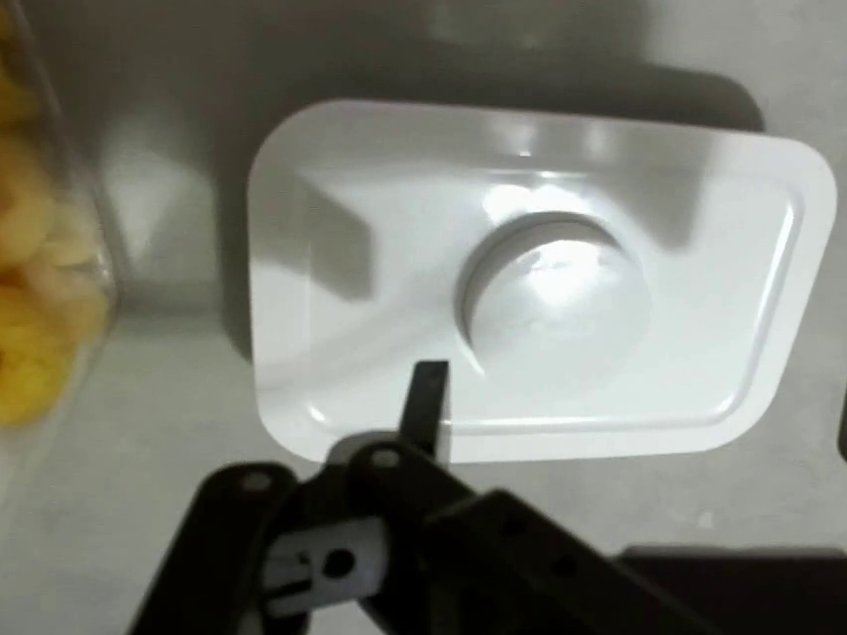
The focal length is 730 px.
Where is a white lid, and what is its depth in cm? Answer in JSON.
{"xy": [576, 254], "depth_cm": 20.6}
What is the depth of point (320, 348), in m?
0.23
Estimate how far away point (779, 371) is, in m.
0.25
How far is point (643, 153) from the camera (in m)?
0.20
